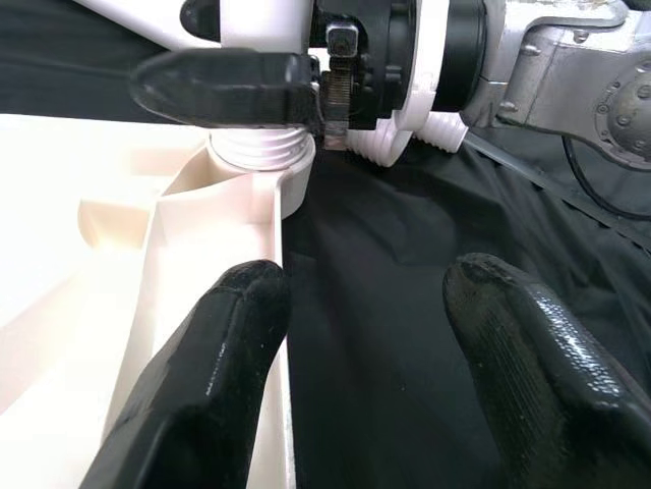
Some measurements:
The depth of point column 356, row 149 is 11.2 inches.
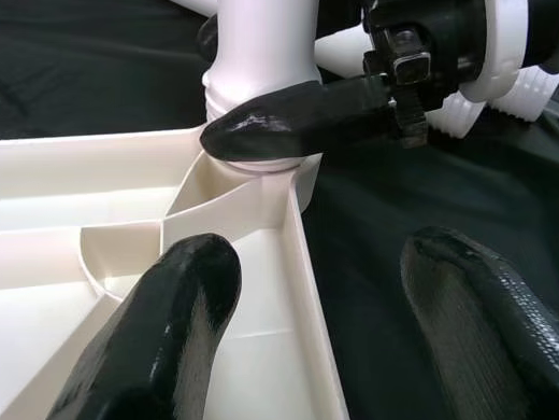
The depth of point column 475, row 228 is 9.9 inches.
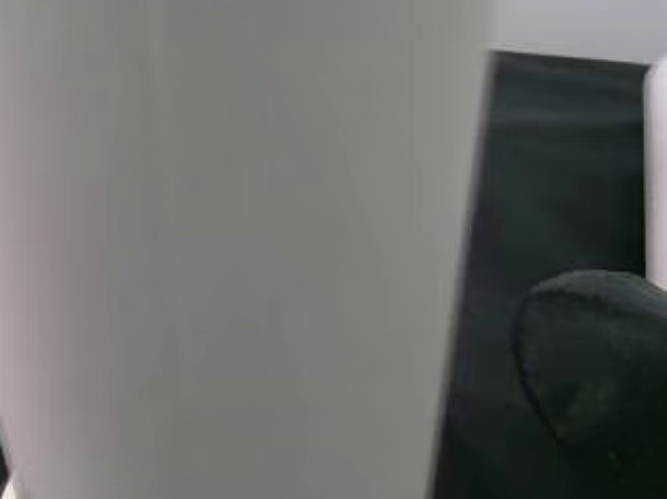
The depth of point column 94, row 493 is 2.5 inches.
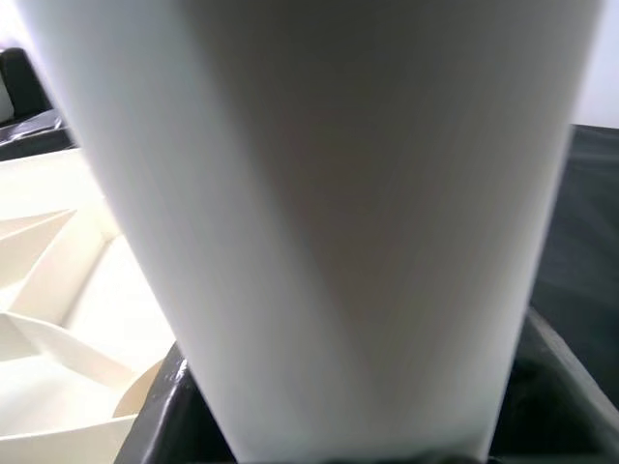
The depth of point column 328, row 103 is 1.7 inches.
